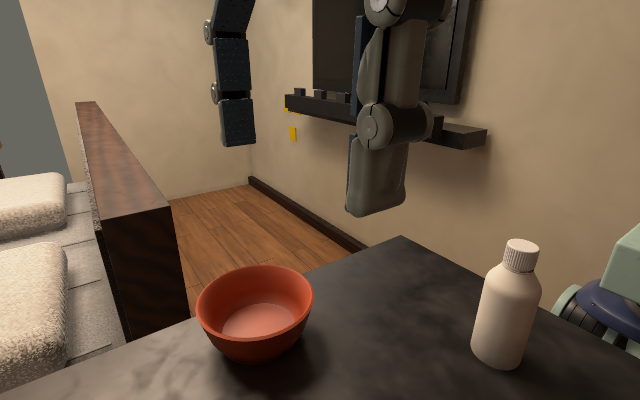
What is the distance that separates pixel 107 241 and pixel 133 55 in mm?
2896

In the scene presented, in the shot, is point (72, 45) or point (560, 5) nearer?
point (560, 5)

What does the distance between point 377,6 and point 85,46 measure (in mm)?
3307

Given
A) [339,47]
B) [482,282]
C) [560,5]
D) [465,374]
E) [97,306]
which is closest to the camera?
[465,374]

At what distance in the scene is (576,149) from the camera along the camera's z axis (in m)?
1.218

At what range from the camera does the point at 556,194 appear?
130.4 centimetres

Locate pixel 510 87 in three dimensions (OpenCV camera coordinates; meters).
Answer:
(0.774, -0.457, 1.356)

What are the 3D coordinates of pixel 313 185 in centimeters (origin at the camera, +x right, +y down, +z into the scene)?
(-5.4, -12.0, 276.7)

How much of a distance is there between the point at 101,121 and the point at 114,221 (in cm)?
102.1

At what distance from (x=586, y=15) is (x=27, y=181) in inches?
94.95

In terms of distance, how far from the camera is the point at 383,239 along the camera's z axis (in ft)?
7.208

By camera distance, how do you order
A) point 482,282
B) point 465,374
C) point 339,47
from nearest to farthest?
point 465,374 → point 482,282 → point 339,47

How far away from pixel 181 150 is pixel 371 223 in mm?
2074

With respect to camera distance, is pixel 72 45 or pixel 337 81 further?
pixel 72 45

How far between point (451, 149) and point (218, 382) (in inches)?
63.04

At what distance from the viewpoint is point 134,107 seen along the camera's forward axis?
9.578ft

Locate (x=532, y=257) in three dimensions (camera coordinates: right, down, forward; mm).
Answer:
(156, 42, 246)

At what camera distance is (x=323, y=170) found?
259.8 centimetres

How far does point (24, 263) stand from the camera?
3.148ft

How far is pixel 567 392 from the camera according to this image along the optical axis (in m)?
0.261

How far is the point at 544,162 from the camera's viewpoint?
1314 millimetres

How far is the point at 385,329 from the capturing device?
1.056 feet

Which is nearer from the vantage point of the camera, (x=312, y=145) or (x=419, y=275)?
(x=419, y=275)
